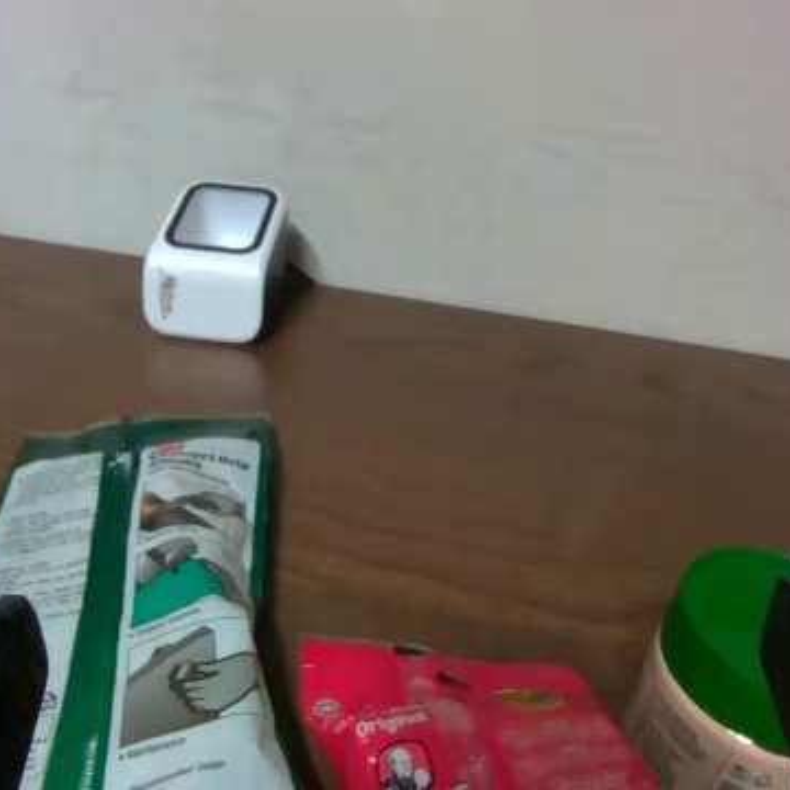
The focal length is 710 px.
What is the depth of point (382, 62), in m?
0.54
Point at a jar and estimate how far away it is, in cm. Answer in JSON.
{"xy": [701, 723], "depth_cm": 21.7}
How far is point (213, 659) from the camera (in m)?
0.25
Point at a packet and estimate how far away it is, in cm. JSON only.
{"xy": [126, 538], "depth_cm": 30.8}
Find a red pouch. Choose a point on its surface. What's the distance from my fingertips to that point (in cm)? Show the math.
Where the fingertips would meet: pixel (389, 653), depth ≈ 9.5 cm
Red pouch: pixel (429, 723), depth ≈ 23.0 cm
Forward = object depth − fingertip depth = 23.0 − 9.5 = 13.5 cm
Right of the fingertips ≈ 1.3 cm
Down from the fingertips ≈ 7.2 cm
Total distance = √(forward² + right² + down²) = √(13.5² + 1.3² + 7.2²) = 15.4 cm
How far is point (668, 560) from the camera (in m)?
0.36
